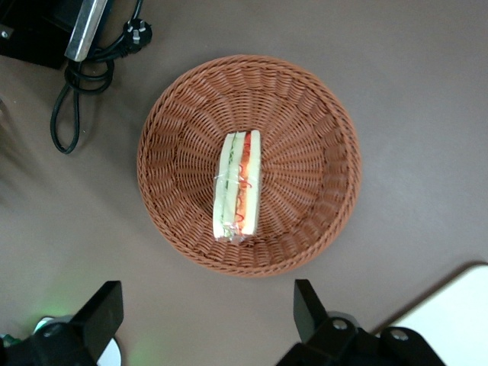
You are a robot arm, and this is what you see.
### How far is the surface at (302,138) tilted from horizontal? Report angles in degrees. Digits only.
7

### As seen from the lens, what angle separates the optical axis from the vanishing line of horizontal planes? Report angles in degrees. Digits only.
77

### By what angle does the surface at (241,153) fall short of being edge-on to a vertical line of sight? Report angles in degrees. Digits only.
43

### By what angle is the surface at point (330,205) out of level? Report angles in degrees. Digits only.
62

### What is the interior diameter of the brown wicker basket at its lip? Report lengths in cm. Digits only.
27

